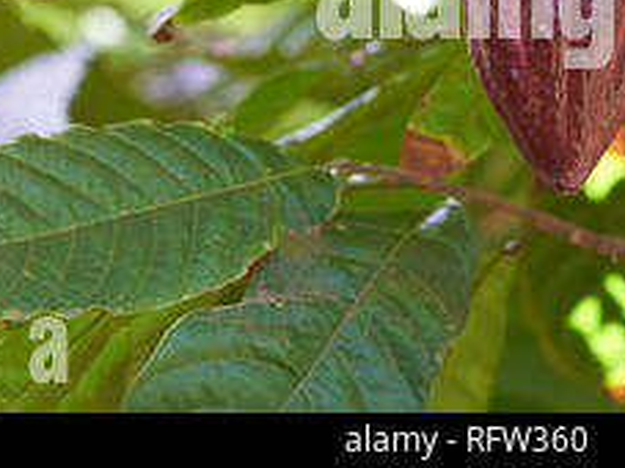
Please identify which of the green leaf at (326, 323) and the surface at (579, 342) is nearest the camera.
a: the green leaf at (326, 323)
b: the surface at (579, 342)
a
Guess how far the surface at (329, 227) is from the lens.
a: 1.059m
b: 0.675m
c: 1.661m
d: 2.605m
a
Looking from the camera, how much further away is the surface at (612, 298) than the surface at (163, 282)?
a: 0.184m
b: 0.399m
b
